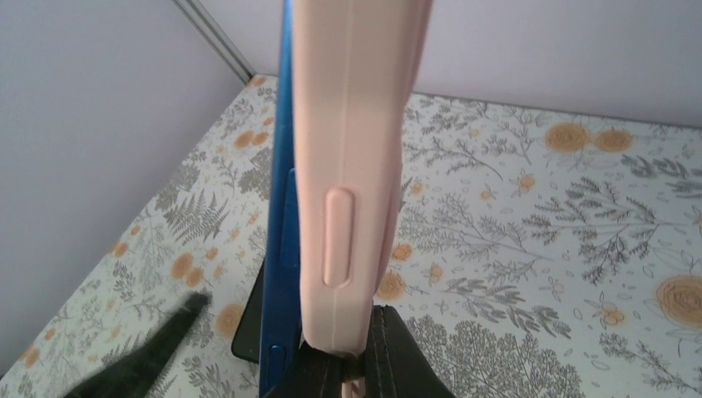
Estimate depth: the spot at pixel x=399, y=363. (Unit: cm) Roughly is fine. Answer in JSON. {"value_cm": 6}
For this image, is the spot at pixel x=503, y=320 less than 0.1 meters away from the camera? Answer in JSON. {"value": false}
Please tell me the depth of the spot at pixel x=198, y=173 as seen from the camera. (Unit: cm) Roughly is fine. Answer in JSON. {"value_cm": 64}
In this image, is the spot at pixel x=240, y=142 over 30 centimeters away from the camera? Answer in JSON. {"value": true}
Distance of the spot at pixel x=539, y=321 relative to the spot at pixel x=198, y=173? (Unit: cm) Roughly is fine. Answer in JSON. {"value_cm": 58}
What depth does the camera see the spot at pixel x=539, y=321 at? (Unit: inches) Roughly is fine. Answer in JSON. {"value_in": 12}
